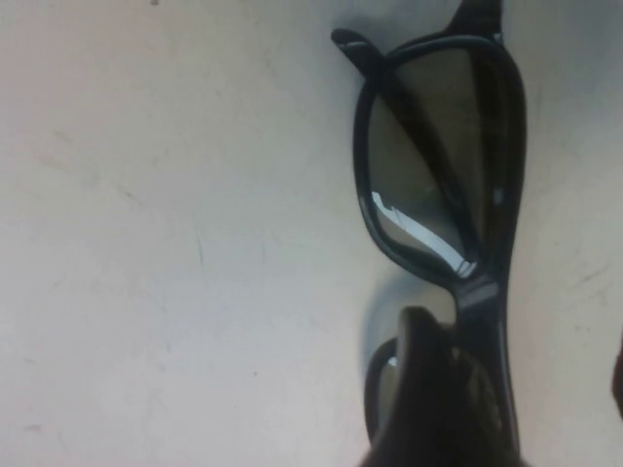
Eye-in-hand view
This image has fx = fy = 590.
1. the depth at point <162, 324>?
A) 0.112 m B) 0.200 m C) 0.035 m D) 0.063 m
B
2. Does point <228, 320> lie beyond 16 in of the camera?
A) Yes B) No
B
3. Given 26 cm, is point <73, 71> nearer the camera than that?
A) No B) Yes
B
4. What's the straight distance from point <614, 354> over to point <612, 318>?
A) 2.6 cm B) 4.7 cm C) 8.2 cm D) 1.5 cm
C
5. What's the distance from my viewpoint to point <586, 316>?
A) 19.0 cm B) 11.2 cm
A
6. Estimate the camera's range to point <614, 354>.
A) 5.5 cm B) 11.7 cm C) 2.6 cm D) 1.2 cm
B
